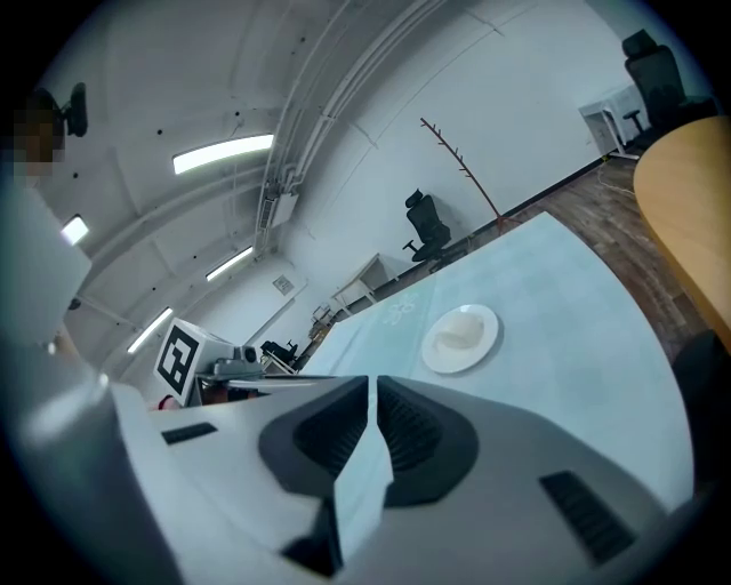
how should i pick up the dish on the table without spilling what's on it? grip the rim and keep it level
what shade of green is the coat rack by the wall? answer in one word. reddish-brown
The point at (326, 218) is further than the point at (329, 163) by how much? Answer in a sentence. The range offset of the point at (326, 218) beyond the point at (329, 163) is 0.7m.
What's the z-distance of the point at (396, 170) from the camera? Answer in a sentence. From the lens, the point at (396, 170) is about 2.2m away.
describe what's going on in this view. a gripper is pointed at a pale blue table holding a round dish with something whitish on it. behind it is a white-walled room with black office chairs, a coat rack and a dark wood-look floor. long bright lights hang from the ceiling.
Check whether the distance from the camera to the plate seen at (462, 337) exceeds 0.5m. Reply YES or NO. NO
